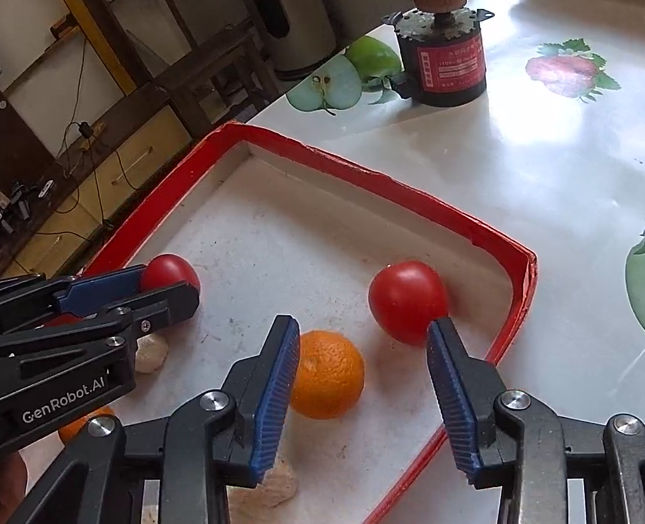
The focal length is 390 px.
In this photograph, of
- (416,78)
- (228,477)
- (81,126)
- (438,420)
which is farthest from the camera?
(81,126)

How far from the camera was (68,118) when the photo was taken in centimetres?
156.6

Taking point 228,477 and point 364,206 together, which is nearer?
point 228,477

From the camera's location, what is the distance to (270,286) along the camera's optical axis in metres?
0.200

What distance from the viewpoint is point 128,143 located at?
4.740 ft

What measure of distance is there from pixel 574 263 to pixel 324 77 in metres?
0.219

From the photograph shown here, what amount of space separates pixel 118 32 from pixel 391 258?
1.904m

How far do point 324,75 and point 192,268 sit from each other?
175 millimetres

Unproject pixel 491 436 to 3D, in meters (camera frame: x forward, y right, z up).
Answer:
(0.071, 0.034, -0.038)

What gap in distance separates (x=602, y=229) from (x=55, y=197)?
181.7 centimetres

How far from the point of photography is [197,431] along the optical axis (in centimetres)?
7.1

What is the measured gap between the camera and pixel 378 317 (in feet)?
0.499

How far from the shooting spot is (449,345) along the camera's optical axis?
10.3cm

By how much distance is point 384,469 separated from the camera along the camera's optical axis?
0.459 ft

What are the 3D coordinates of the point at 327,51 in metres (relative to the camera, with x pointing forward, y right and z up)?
(1.802, 0.011, 1.075)

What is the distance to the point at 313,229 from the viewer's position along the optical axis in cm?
21.0

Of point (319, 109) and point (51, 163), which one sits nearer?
point (319, 109)

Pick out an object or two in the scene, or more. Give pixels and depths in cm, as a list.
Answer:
- fruit-print tablecloth (603, 145): 18.0 cm
- orange (328, 375): 13.9 cm
